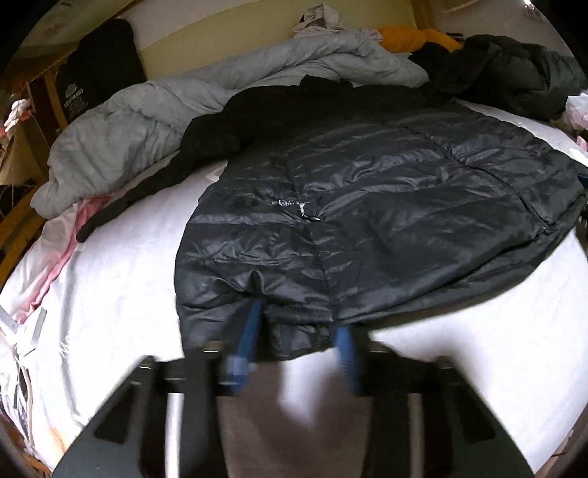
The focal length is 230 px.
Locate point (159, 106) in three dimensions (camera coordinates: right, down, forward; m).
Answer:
(-0.393, -0.412, 0.487)

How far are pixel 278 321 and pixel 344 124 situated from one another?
1.071 ft

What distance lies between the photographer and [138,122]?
50.6cm

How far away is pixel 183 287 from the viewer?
123 millimetres

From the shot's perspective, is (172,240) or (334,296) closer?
(334,296)

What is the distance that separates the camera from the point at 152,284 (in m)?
0.19

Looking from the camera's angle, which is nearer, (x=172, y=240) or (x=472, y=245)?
(x=472, y=245)

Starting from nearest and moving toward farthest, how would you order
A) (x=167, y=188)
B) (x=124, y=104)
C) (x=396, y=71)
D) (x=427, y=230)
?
(x=427, y=230) → (x=167, y=188) → (x=124, y=104) → (x=396, y=71)

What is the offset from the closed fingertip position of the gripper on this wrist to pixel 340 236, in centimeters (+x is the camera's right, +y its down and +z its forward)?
(3.2, -4.1, 1.8)

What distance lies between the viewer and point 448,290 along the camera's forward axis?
100 mm

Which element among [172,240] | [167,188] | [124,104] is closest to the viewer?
[172,240]

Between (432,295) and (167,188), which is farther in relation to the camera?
(167,188)

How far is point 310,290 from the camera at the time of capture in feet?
0.39

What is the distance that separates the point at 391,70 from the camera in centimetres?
53.7

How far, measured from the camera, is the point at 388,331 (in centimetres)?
10.8

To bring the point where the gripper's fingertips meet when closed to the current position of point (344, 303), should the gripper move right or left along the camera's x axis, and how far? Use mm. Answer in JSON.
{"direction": "right", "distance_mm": 27}

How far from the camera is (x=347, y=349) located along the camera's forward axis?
83 mm

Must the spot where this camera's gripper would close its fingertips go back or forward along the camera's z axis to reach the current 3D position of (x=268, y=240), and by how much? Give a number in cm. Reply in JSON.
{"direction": "forward", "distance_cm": 2.3}

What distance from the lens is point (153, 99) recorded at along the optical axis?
1.564 feet

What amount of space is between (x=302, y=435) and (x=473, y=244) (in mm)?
141

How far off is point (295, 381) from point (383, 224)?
11.1cm

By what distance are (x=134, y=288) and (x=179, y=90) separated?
0.58m

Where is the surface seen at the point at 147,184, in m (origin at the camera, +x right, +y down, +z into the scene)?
(-0.316, -0.133, 0.407)

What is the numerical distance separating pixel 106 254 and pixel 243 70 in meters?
0.64

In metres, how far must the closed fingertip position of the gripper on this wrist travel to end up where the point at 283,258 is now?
0.03

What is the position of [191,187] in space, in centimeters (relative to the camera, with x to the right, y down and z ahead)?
(-17.4, -9.9, 35.2)

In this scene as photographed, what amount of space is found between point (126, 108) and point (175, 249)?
686 mm
